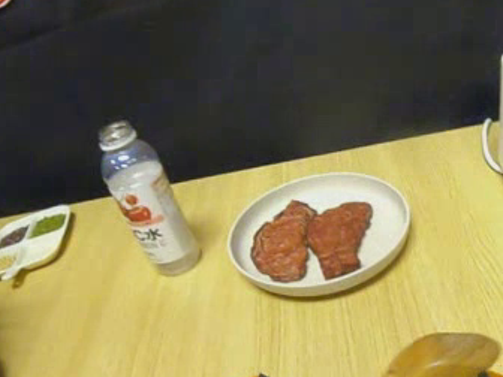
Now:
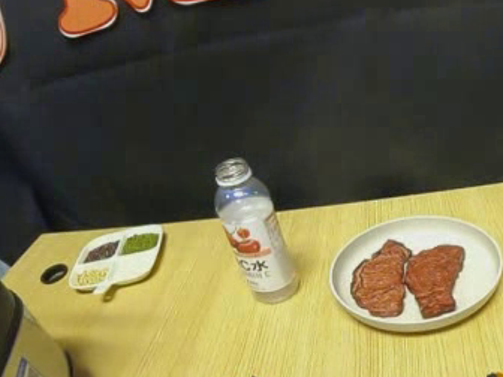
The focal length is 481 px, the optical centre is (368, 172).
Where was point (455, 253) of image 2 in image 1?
[362, 210]
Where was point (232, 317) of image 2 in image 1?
[134, 293]
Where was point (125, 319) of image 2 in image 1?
[31, 303]
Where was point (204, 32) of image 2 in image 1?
[100, 3]
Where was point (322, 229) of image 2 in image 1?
[226, 196]
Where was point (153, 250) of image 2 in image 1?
[60, 231]
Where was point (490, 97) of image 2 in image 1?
[393, 51]
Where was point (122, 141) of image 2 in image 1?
[27, 122]
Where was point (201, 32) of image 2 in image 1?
[97, 3]
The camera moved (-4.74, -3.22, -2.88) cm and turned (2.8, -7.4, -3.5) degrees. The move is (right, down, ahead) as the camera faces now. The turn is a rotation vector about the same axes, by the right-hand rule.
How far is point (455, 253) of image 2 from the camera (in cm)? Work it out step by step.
Same point in image 1: (362, 210)
Lens distortion: too large to triangulate
Estimated depth: about 55.6 cm
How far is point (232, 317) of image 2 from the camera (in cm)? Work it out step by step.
Same point in image 1: (134, 293)
Lens distortion: too large to triangulate
Estimated depth: about 53.5 cm
